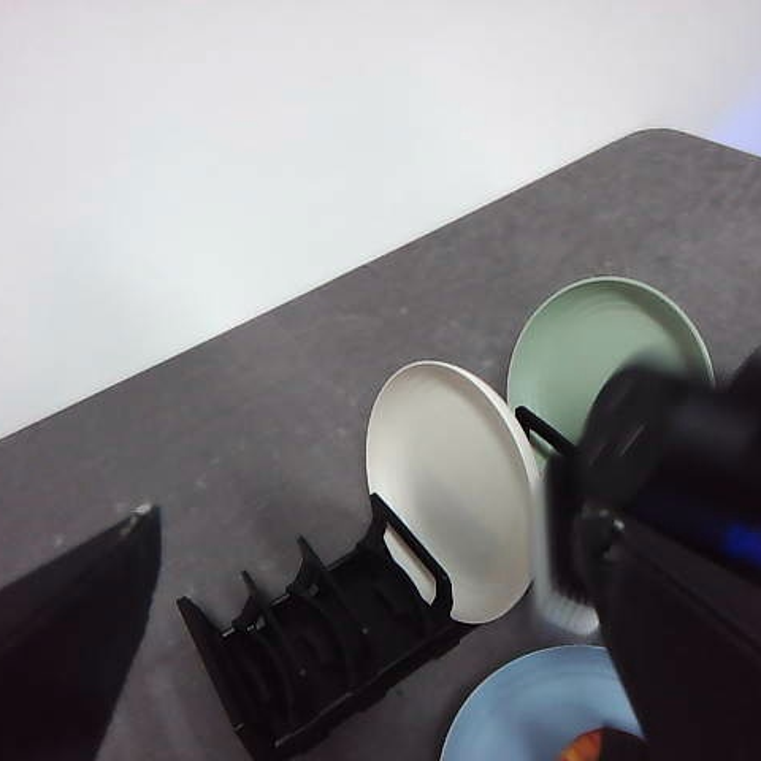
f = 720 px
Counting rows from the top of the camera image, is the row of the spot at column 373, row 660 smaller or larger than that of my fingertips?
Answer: larger
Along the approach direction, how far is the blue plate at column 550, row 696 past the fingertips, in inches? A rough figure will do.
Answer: 11 inches
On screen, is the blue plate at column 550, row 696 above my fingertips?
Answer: no
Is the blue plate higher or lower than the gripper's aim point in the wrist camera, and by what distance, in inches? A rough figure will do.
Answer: down: 12 inches
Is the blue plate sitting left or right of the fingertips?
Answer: right
